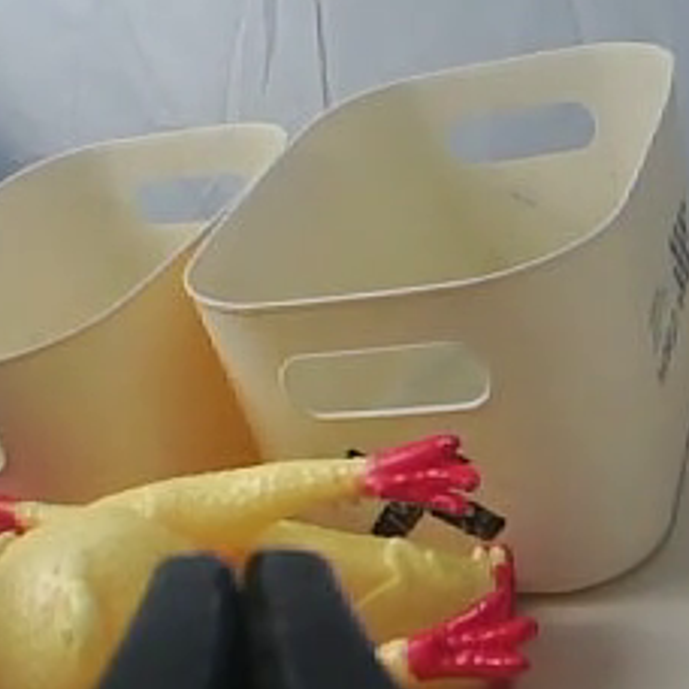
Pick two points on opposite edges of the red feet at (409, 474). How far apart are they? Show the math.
Real size ≈ 3.4 cm
Edge pixels: (367, 474), (475, 474)
Size in the image = 475 - 367 = 108 px
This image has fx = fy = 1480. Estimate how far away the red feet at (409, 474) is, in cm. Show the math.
Distance = focal length · real size / size in the image = 1480 · 3.4 / 108 = 46.6 cm
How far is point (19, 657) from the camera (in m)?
0.46
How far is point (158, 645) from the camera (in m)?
0.10
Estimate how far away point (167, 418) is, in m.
0.61
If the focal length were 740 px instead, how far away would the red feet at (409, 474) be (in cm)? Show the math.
Distance = focal length · real size / size in the image = 740 · 3.4 / 108 = 23.3 cm
